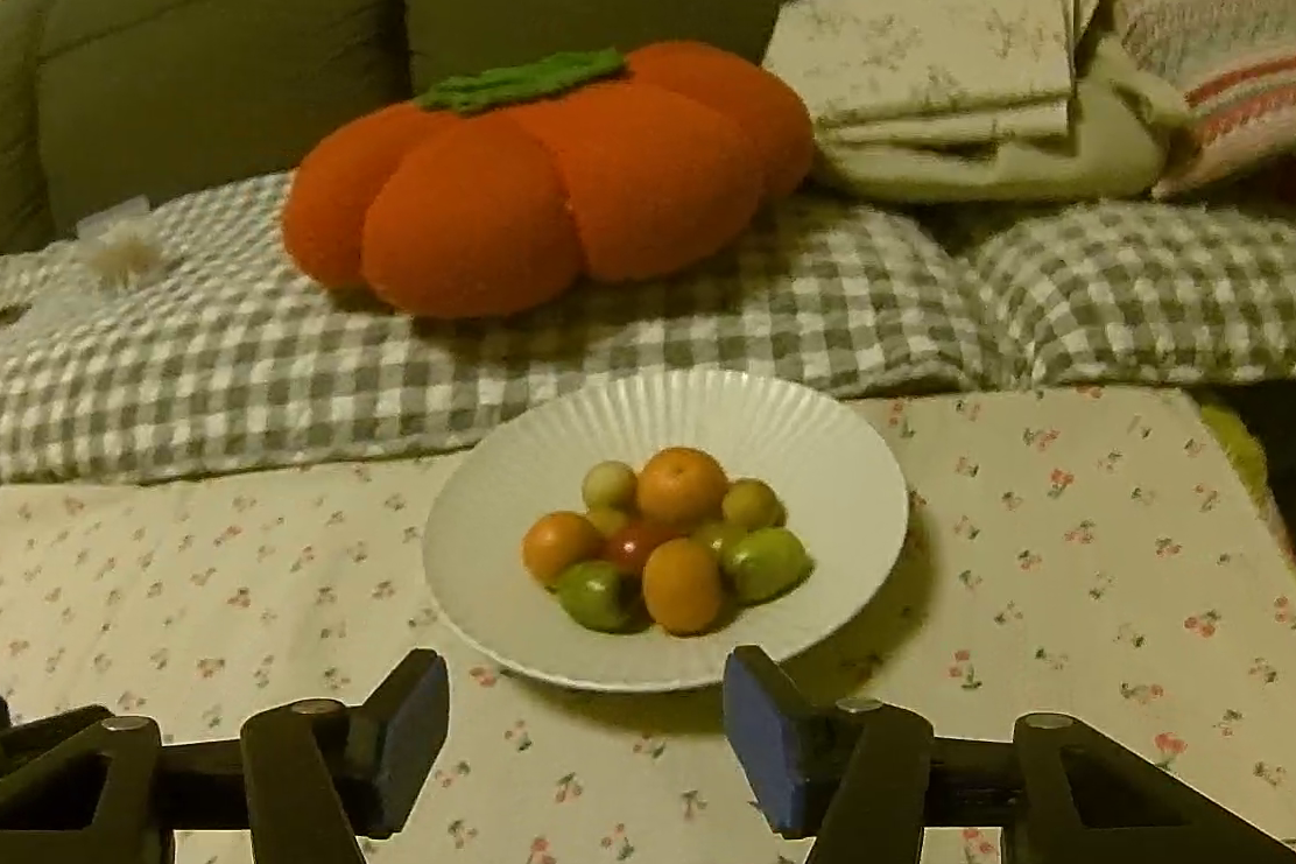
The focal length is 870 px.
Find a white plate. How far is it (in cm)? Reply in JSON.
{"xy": [842, 486], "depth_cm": 37.9}
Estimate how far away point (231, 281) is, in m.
0.622
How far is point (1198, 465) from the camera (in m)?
0.354
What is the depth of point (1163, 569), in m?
0.321
